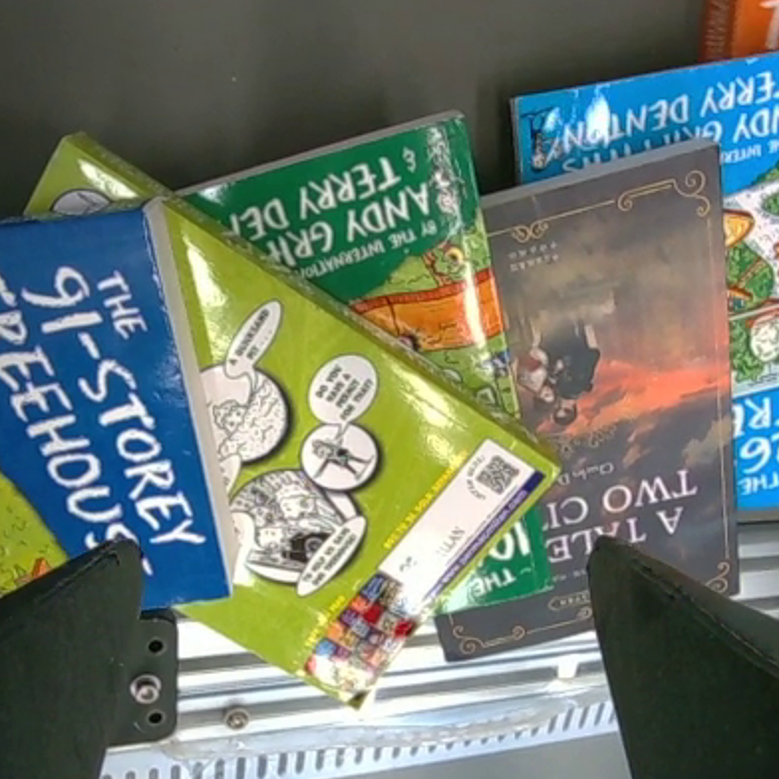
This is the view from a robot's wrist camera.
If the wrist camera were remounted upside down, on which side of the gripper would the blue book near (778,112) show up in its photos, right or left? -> left
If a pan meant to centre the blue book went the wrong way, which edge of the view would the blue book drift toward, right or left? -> right
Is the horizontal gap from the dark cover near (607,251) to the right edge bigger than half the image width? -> no
